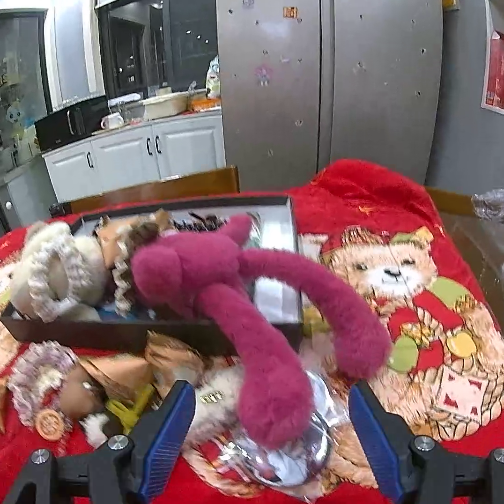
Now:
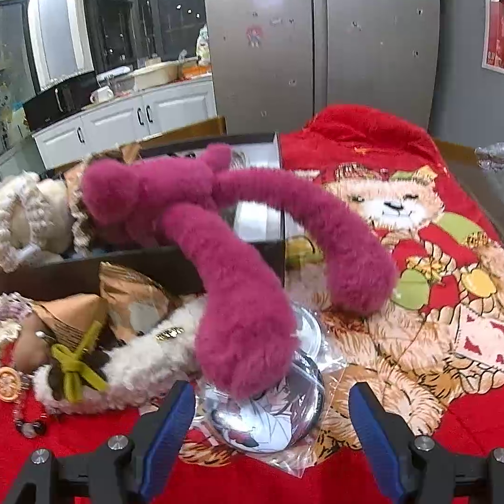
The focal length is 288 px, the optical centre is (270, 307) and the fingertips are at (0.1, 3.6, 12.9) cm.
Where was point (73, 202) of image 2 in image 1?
[116, 271]
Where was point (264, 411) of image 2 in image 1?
[286, 456]
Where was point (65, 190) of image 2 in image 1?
[99, 249]
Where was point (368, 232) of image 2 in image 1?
[370, 313]
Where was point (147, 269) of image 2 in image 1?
[186, 338]
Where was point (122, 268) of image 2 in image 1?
[166, 337]
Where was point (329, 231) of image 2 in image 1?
[339, 313]
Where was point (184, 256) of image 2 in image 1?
[220, 331]
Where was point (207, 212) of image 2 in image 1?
[240, 296]
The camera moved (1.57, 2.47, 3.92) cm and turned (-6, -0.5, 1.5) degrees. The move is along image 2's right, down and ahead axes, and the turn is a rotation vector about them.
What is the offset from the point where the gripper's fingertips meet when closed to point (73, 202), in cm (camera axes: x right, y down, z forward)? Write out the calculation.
In image 1: (116, 271)
Lens distortion: too large to triangulate
Depth by eye ~ 17.1 cm
Right of the camera ~ -15.0 cm
Down from the camera ~ -8.0 cm
Offset = (right, down, depth) - fingertips = (-15.0, -8.0, 17.1) - (0.1, 3.6, 12.9) = (-15.1, -11.6, 4.2) cm
Would closing now pinch that exact spot? no
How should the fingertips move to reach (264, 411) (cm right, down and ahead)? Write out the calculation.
In image 1: (286, 456)
Lens distortion: too large to triangulate
Depth by eye ~ 12.4 cm
Right of the camera ~ -0.3 cm
Down from the camera ~ 4.7 cm
Offset = (right, down, depth) - fingertips = (-0.3, 4.7, 12.4) - (0.1, 3.6, 12.9) = (-0.4, 1.1, -0.5) cm
Would closing now pinch that exact spot? yes
